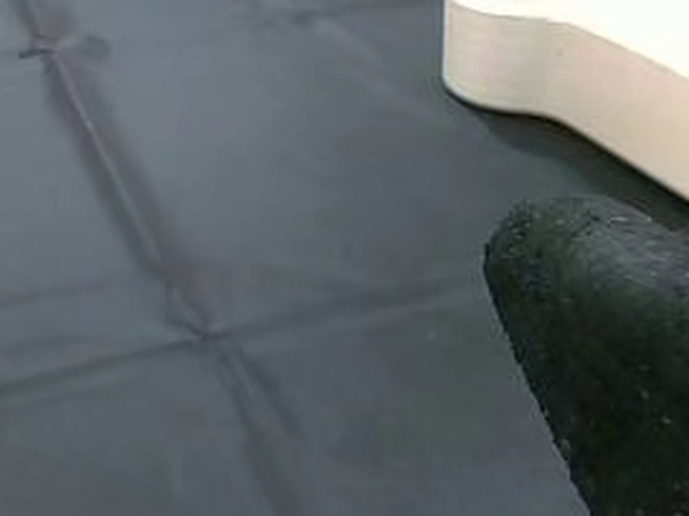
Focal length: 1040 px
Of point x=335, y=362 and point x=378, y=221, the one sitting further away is point x=378, y=221.
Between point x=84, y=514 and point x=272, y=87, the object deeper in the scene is point x=272, y=87.
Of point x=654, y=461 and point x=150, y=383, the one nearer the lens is point x=654, y=461.
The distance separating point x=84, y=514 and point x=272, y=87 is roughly 21 centimetres.
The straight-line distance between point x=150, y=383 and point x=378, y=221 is 9 centimetres.
